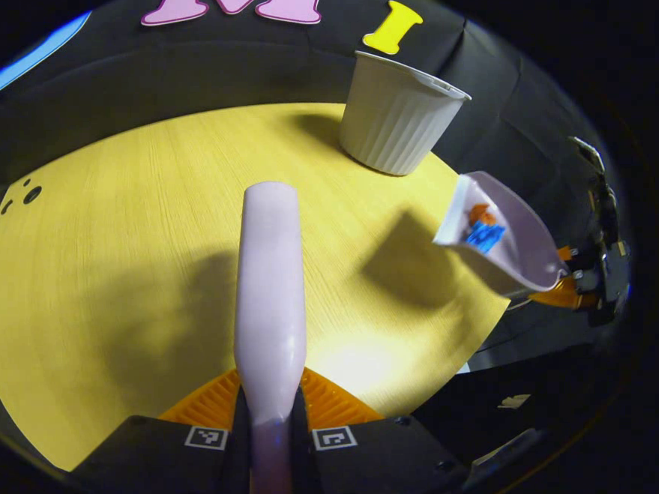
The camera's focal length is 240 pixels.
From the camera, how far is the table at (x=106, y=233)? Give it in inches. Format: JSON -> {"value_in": 7.8}
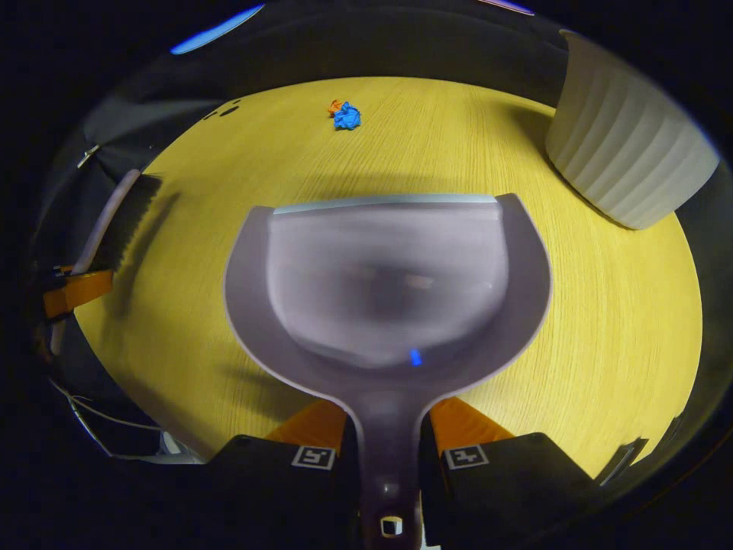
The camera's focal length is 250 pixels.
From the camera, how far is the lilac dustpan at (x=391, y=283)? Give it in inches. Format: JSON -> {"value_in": 6.3}
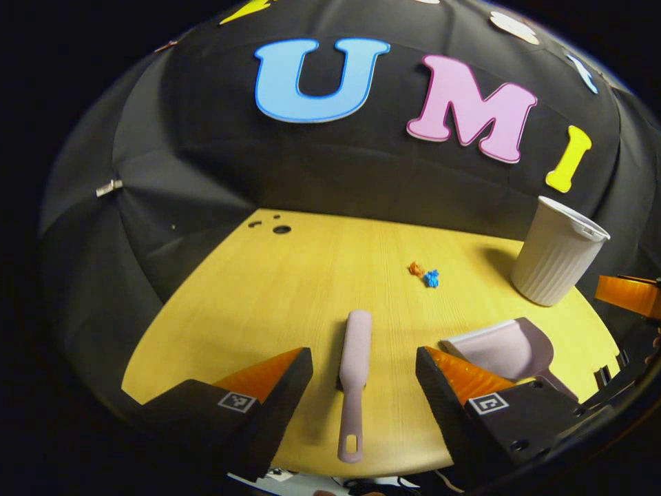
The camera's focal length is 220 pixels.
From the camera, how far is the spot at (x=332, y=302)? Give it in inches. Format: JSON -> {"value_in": 15.6}
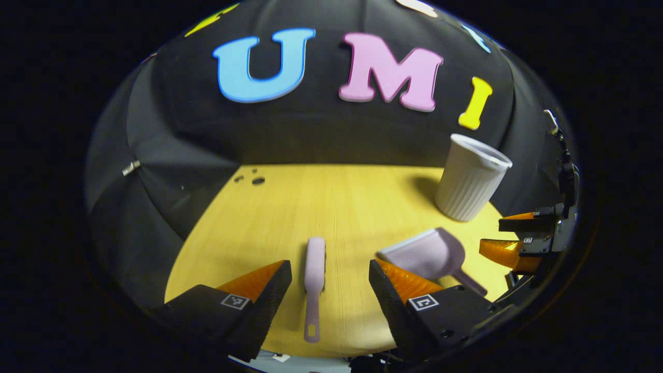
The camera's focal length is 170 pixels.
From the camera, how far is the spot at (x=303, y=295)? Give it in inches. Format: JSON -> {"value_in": 9.8}
